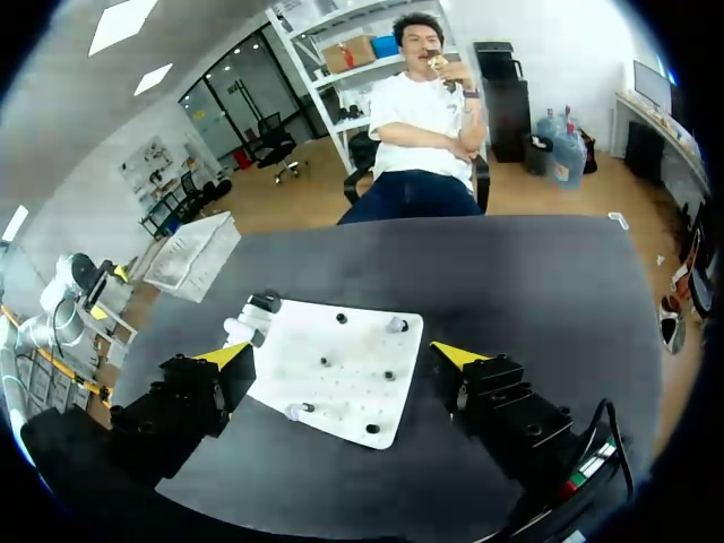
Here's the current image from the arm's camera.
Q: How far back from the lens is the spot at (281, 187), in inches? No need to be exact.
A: I'd say 110 in.
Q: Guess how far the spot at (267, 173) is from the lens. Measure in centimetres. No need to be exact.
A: Approximately 346 cm.
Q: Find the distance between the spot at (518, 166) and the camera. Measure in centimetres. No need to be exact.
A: Looks like 150 cm.
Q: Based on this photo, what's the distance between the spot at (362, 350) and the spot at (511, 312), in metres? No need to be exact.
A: Around 0.18 m.
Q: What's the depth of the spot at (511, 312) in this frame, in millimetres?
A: Roughly 227 mm.
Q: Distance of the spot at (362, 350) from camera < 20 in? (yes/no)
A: Yes.
